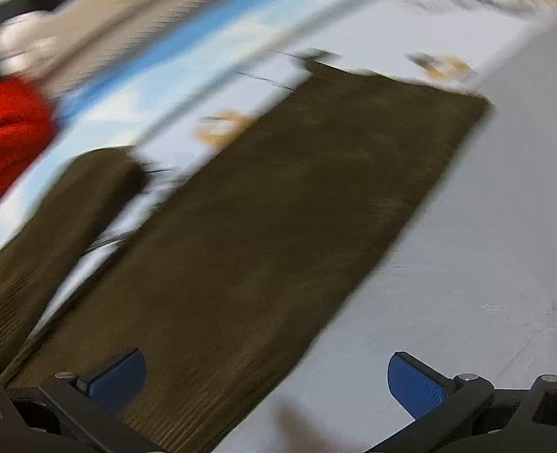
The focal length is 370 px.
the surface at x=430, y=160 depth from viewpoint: 11.5 in
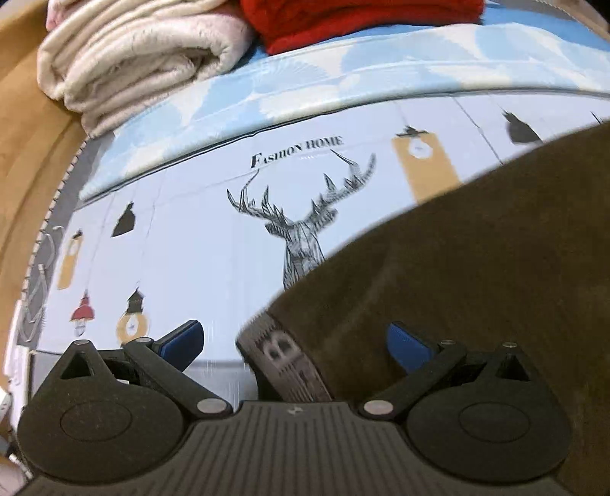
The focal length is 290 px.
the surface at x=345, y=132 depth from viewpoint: 13.8 in
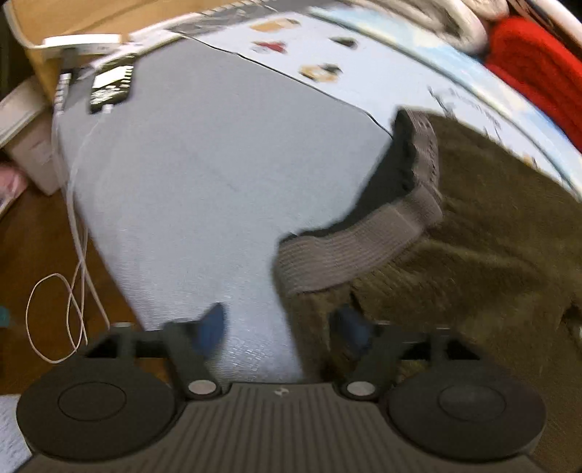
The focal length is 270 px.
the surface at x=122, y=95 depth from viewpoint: 13.2 in
